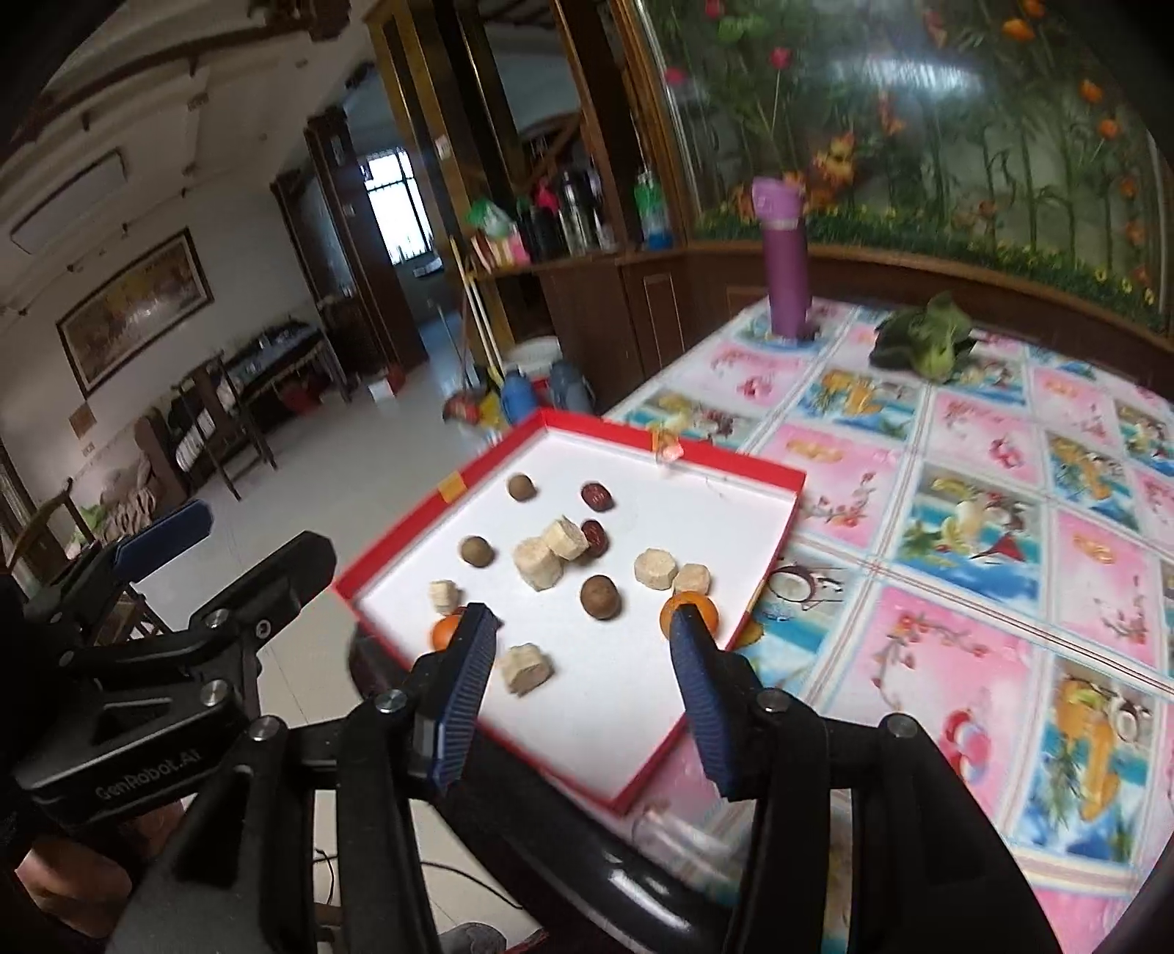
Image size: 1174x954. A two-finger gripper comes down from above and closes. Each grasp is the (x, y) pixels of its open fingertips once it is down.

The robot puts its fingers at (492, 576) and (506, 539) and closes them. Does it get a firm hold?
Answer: No

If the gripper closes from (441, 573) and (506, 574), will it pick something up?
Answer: No

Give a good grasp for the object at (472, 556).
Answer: [[441, 578], [515, 537]]

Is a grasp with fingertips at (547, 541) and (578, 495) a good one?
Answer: No

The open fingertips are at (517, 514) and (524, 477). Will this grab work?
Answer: Yes

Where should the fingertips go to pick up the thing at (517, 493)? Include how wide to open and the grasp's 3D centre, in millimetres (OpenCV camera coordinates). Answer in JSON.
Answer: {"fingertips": [[506, 515], [537, 476]], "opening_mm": 51, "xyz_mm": [-48, -2, 366]}

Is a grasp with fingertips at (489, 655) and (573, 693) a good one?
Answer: Yes

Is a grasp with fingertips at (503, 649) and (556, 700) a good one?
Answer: Yes

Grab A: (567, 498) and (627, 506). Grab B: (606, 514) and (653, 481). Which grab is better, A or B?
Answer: A

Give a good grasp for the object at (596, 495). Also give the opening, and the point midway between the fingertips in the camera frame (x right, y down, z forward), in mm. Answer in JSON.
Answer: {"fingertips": [[577, 515], [613, 489]], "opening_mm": 36, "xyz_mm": [11, 4, 342]}

